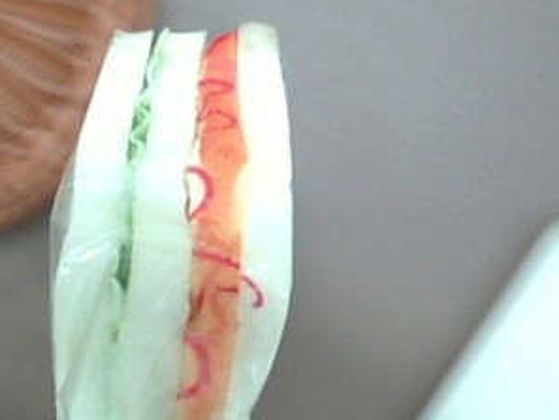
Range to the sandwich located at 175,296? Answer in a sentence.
The camera is separated from the sandwich located at 175,296 by 14.0 cm.
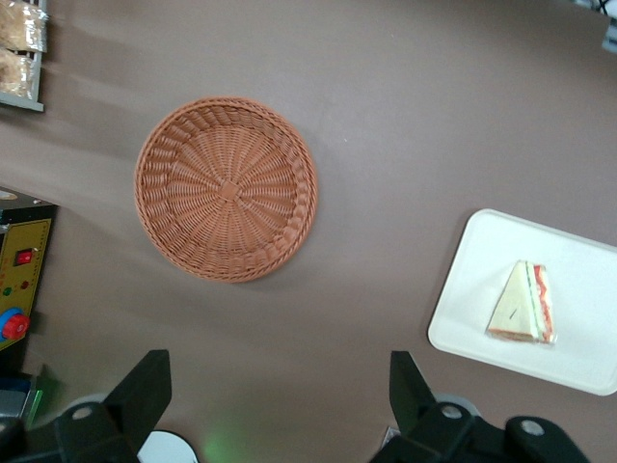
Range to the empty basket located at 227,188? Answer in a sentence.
The camera is separated from the empty basket located at 227,188 by 63.3 cm.
